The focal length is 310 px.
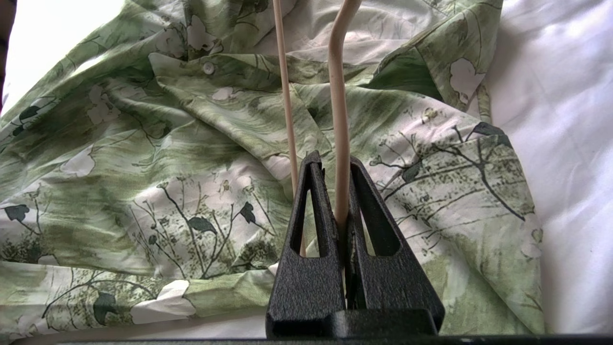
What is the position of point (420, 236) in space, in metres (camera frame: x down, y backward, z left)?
(0.043, -0.214, -0.077)

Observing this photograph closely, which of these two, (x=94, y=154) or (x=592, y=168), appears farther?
(x=94, y=154)

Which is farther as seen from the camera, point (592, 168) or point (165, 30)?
point (165, 30)

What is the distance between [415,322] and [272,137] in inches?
8.85

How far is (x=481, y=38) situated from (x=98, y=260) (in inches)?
13.81

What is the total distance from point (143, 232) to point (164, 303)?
0.060m

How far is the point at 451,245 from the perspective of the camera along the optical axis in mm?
197

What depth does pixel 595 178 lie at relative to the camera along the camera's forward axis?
20.2cm

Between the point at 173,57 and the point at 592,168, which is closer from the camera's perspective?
the point at 592,168

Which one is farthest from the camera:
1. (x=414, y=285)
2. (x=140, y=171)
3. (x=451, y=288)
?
(x=140, y=171)

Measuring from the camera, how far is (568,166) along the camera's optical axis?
21.0 centimetres

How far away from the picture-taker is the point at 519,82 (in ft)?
0.802

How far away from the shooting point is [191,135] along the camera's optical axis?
28.0 centimetres

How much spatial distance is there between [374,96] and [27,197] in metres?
0.313

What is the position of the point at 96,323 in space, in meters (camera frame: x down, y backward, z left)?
(0.109, -0.223, 0.155)

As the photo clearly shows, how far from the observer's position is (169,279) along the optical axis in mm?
237

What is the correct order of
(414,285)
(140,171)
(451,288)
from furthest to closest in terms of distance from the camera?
(140,171)
(451,288)
(414,285)

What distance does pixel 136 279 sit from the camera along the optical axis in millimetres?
239

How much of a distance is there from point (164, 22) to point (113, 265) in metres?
0.296

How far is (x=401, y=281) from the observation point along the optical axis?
7.2 centimetres

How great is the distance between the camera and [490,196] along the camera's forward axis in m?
0.181

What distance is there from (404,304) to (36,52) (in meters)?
0.572

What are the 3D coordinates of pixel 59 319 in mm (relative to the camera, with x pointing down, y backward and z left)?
(108, -227, 184)
